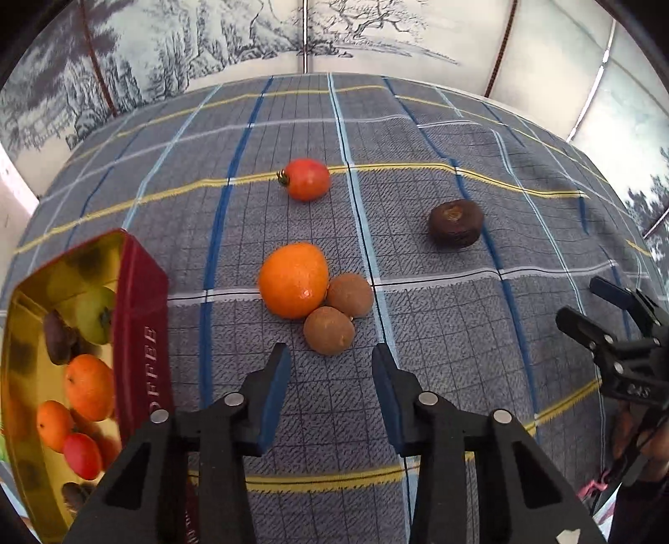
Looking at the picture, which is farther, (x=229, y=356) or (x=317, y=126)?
(x=317, y=126)

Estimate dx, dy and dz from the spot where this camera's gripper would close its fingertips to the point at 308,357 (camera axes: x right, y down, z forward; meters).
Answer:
(-0.013, 0.005, 0.004)

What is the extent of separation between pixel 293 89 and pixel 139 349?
1.291ft

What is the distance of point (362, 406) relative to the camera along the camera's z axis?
12.2cm

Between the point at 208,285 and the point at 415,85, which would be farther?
the point at 415,85

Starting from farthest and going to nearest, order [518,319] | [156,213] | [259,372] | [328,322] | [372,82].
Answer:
1. [372,82]
2. [156,213]
3. [518,319]
4. [328,322]
5. [259,372]

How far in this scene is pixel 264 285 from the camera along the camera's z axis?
126 mm

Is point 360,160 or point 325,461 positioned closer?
point 325,461

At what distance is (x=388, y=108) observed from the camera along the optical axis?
26.6 centimetres

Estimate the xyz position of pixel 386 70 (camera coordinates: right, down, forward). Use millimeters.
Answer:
(128, -510, 447)

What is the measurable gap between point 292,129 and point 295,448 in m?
0.29

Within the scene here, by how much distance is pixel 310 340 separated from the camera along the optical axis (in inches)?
4.87

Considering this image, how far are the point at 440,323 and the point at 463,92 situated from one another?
0.54 meters

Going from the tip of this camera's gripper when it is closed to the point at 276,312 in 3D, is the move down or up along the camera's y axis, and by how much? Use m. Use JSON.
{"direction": "up", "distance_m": 0.020}

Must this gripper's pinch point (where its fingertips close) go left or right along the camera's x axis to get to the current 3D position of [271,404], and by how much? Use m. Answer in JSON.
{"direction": "left", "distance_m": 0.021}

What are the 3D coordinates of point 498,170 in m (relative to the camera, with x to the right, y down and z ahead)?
(0.190, -0.131, 0.231)

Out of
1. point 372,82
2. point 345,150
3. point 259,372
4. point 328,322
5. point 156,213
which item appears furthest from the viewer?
point 372,82

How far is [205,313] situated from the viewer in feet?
0.47

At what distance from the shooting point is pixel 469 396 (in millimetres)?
124

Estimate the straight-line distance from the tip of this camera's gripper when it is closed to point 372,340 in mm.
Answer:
25

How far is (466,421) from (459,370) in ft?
0.24

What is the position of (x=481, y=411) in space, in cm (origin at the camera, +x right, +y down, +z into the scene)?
(8.7, 7.4, 11.9)

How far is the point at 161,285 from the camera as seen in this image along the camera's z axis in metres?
0.14

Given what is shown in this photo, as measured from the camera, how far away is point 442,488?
41 millimetres

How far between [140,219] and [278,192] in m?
0.13

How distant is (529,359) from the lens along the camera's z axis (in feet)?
0.44

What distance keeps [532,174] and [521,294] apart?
0.19 m
